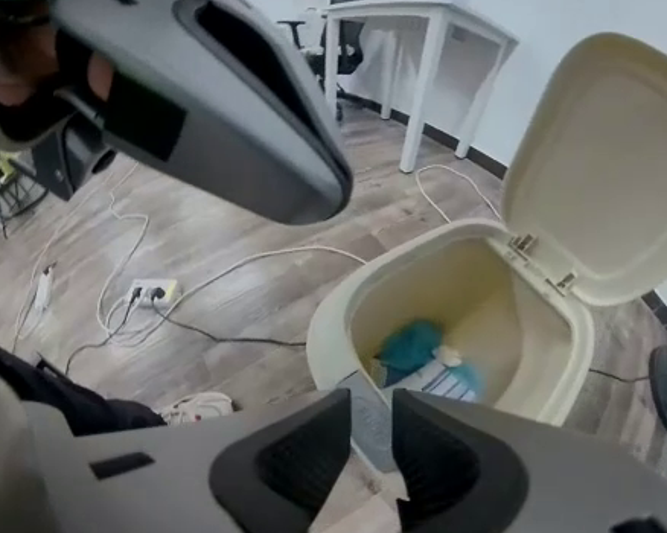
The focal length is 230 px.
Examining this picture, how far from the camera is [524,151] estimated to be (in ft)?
0.550

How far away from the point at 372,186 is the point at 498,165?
33.07 inches

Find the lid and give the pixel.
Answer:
(632, 166)

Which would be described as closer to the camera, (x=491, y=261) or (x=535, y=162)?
(x=535, y=162)

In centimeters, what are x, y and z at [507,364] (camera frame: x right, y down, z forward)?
(28.4, 16.3, 29.7)

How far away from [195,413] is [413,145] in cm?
130.5

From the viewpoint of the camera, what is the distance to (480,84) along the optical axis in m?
0.968

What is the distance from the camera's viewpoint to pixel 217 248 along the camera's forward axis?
80.5 centimetres

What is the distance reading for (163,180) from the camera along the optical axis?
3.809ft

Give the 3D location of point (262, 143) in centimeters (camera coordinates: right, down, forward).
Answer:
(-1.9, -3.2, 5.7)

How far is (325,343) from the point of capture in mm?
166

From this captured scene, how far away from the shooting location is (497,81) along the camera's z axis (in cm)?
88.7

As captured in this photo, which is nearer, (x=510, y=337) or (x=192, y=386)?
(x=510, y=337)

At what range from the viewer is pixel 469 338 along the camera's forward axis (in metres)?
0.372

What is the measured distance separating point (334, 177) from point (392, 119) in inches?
80.07

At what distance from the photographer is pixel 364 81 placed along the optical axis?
1.718 m

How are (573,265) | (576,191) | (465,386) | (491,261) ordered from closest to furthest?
(576,191), (573,265), (491,261), (465,386)

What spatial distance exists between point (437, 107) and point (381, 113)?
0.544 metres
